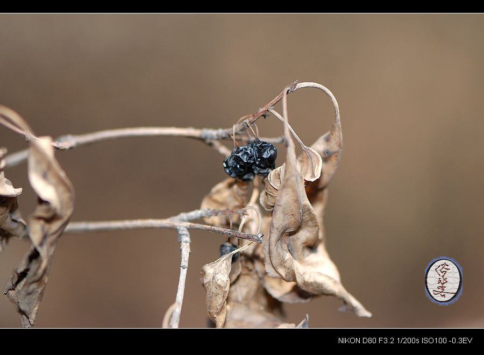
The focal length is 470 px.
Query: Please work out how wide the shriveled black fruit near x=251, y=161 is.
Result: Around 0.7 cm, I'd say.
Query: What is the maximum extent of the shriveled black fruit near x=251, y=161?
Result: Approximately 1.2 cm.
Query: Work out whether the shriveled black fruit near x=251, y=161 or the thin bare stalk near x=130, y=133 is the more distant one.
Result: The thin bare stalk is the farther one.
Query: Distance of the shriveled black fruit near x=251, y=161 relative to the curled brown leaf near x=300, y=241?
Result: It's about 2.1 cm.
